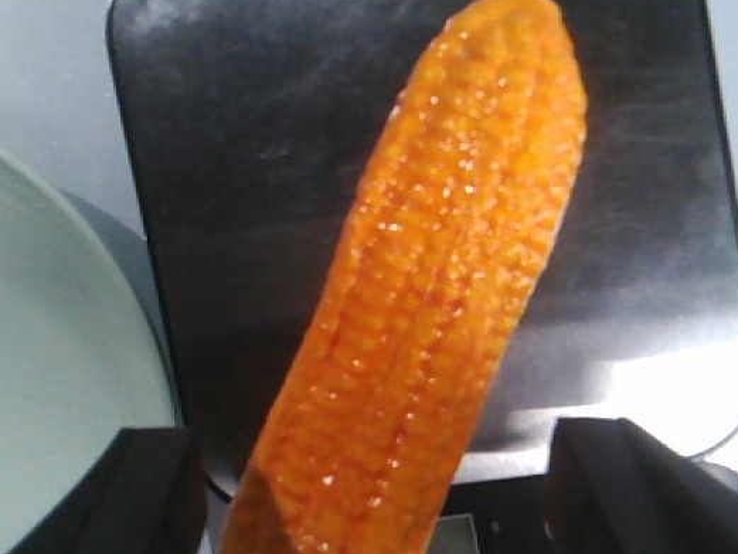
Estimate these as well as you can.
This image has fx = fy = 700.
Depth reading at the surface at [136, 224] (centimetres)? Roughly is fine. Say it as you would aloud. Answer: twenty-one centimetres
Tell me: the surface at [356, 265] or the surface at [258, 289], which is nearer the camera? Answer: the surface at [356, 265]
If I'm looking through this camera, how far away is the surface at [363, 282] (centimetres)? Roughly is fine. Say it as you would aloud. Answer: thirteen centimetres
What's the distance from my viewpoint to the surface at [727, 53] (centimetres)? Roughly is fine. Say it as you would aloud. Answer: nineteen centimetres
